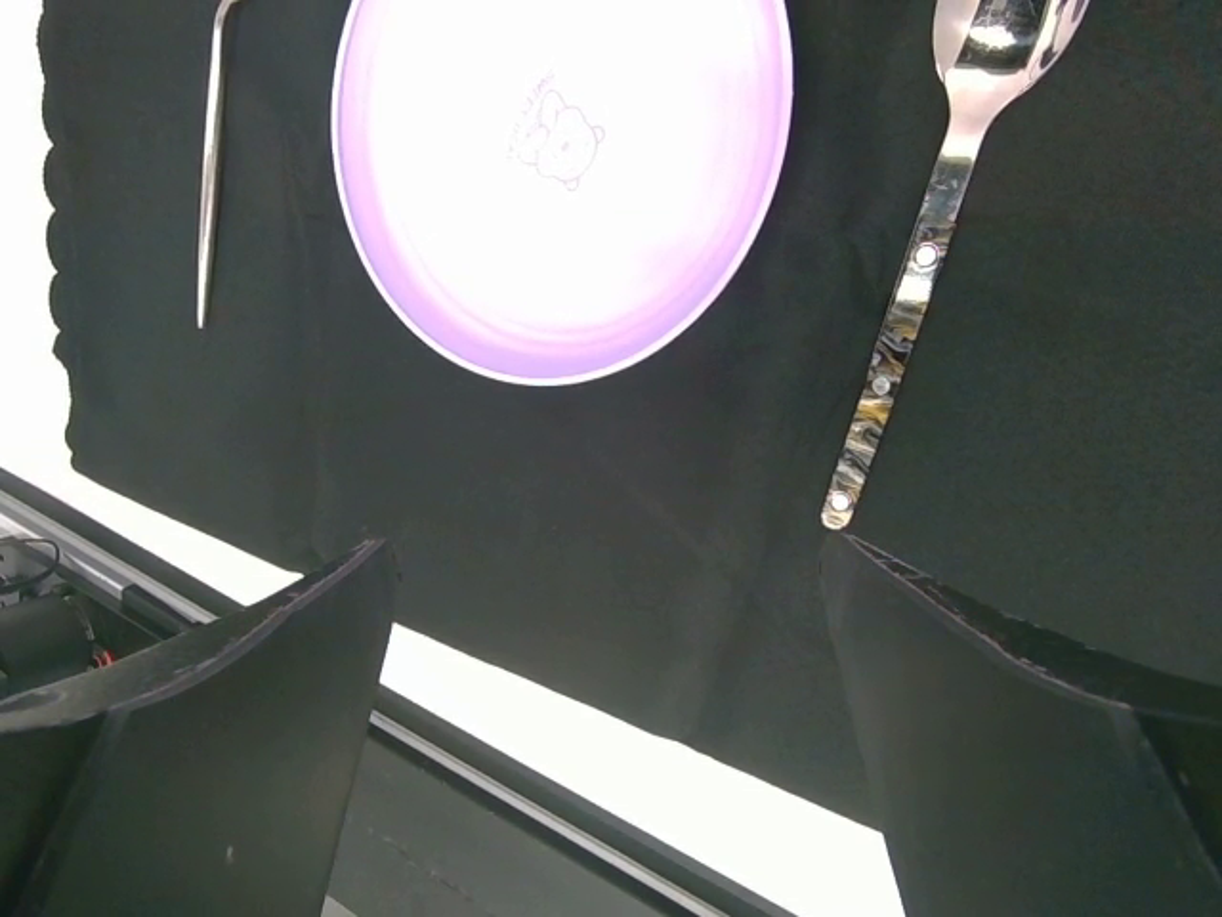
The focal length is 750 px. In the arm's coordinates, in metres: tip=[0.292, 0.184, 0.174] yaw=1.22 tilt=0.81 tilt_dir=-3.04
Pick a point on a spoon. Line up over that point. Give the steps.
Spoon: pixel (995, 46)
Where the gripper would land: (788, 444)
Error right in the image ≈ 0.066 m
Error up in the image ≈ 0.137 m
Image right, in the arm's axes = (cos(yaw), sin(yaw)) = (cos(1.22), sin(1.22)) = (0.344, 0.939)
Image up, in the arm's axes = (-sin(yaw), cos(yaw)) = (-0.939, 0.344)
Move = error right × image right + error up × image up = 0.066 × (0.344, 0.939) + 0.137 × (-0.939, 0.344) = (-0.106, 0.109) m
Target = tip + move = (0.292, 0.184) + (-0.106, 0.109) = (0.186, 0.293) m
Distance to move = √((-0.106)² + 0.109²) = 0.152 m
Already lined up (within 0.02 m)? 0.152 ≥ 0.02, so no
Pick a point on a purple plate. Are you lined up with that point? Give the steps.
Purple plate: pixel (558, 167)
Where the gripper would land: (788, 444)
Error right in the image ≈ -0.100 m
Error up in the image ≈ 0.114 m
Image right, in the arm's axes = (cos(yaw), sin(yaw)) = (cos(1.22), sin(1.22)) = (0.344, 0.939)
Image up, in the arm's axes = (-sin(yaw), cos(yaw)) = (-0.939, 0.344)
Move = error right × image right + error up × image up = -0.100 × (0.344, 0.939) + 0.114 × (-0.939, 0.344) = (-0.141, -0.055) m
Target = tip + move = (0.292, 0.184) + (-0.141, -0.055) = (0.151, 0.129) m
Distance to move = √((-0.141)² + (-0.055)²) = 0.151 m
Lined up (within 0.02 m)? 0.151 ≥ 0.02, so no
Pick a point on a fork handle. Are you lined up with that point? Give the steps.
Fork handle: pixel (951, 172)
Where the gripper would land: (788, 444)
Error right in the image ≈ 0.054 m
Error up in the image ≈ 0.099 m
Image right, in the arm's axes = (cos(yaw), sin(yaw)) = (cos(1.22), sin(1.22)) = (0.344, 0.939)
Image up, in the arm's axes = (-sin(yaw), cos(yaw)) = (-0.939, 0.344)
Move = error right × image right + error up × image up = 0.054 × (0.344, 0.939) + 0.099 × (-0.939, 0.344) = (-0.074, 0.085) m
Target = tip + move = (0.292, 0.184) + (-0.074, 0.085) = (0.218, 0.269) m
Distance to move = √((-0.074)² + 0.085²) = 0.113 m
Lined up (within 0.02 m)? 0.113 ≥ 0.02, so no
